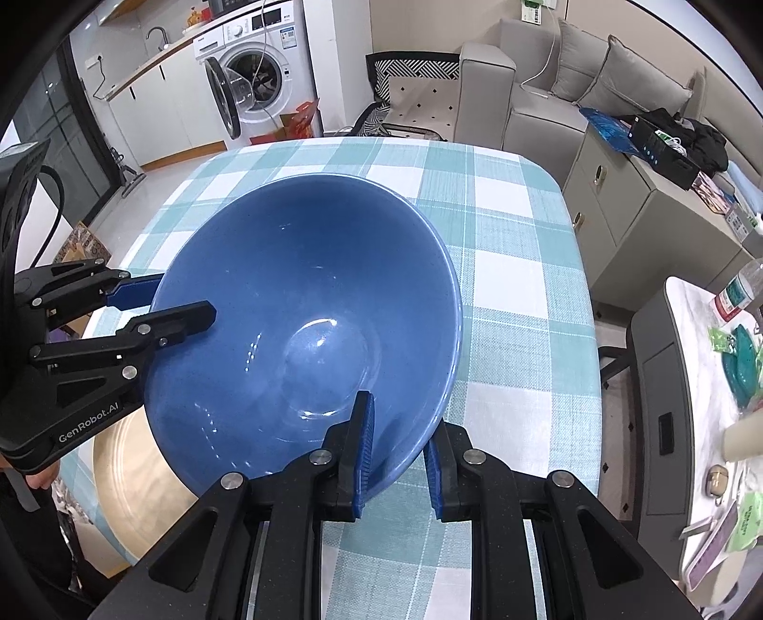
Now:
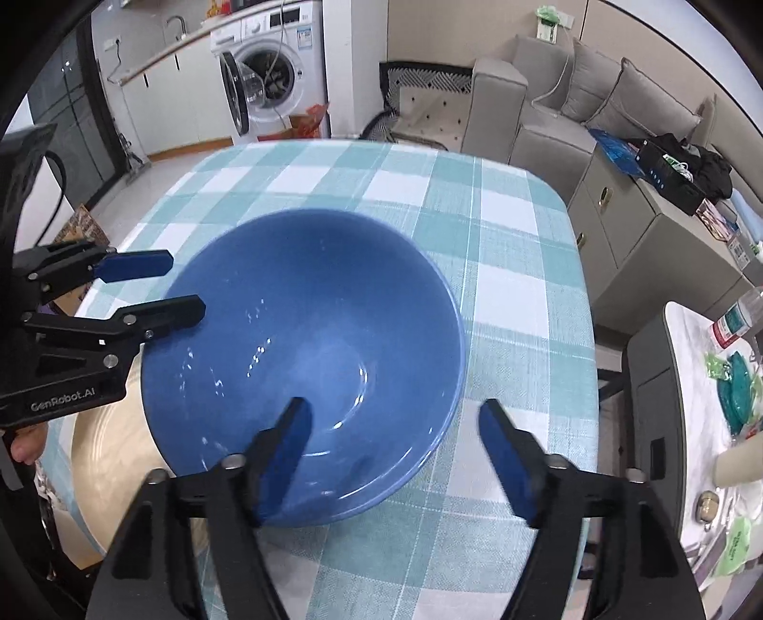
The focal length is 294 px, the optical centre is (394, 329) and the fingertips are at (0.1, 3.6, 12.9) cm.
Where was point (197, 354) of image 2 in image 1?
[209, 359]
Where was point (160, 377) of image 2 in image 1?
[174, 387]
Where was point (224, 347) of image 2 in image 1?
[235, 349]
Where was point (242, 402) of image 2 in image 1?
[255, 405]
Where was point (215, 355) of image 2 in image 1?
[226, 358]
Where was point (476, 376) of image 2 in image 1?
[478, 359]
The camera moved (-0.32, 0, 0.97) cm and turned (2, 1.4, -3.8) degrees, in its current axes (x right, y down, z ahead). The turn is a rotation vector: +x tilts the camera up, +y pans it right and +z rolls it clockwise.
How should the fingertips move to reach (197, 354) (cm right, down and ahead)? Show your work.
Same point in image 1: (209, 359)
Lens distortion: too large to triangulate
Estimated depth ≈ 14.3 cm
Right of the camera ≈ -11.6 cm
Down from the camera ≈ 1.4 cm
From the fingertips = (right, down, depth) - fingertips = (-11.6, 1.4, 14.3) - (0.1, 3.6, 12.9) = (-11.7, -2.2, 1.4) cm
Between the fingers? no
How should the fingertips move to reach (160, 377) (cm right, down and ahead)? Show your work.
Same point in image 1: (174, 387)
Lens distortion: too large to triangulate
Estimated depth ≈ 11.8 cm
Right of the camera ≈ -12.5 cm
Down from the camera ≈ 2.6 cm
From the fingertips = (right, down, depth) - fingertips = (-12.5, 2.6, 11.8) - (0.1, 3.6, 12.9) = (-12.6, -1.0, -1.1) cm
Between the fingers? no
